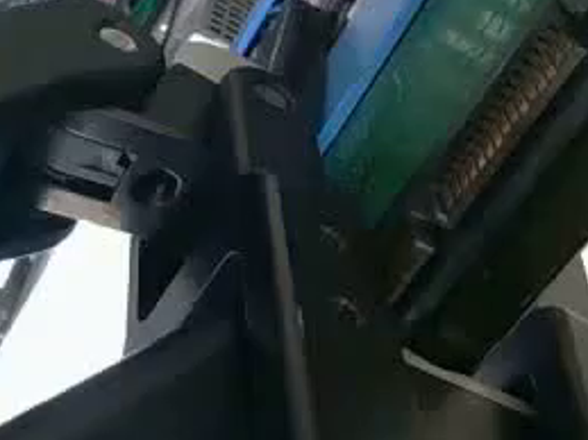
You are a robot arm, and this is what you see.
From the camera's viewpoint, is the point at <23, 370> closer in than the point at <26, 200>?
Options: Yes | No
No
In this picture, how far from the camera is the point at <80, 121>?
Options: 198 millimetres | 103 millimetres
103 millimetres
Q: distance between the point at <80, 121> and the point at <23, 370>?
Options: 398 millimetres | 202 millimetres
398 millimetres
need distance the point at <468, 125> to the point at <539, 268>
19 millimetres.
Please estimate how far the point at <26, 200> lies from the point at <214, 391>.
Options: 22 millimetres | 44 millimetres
44 millimetres
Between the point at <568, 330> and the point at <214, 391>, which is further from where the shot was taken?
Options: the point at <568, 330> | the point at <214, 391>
the point at <568, 330>
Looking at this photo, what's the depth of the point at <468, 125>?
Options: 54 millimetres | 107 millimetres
107 millimetres
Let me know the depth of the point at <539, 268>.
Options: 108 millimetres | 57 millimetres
108 millimetres
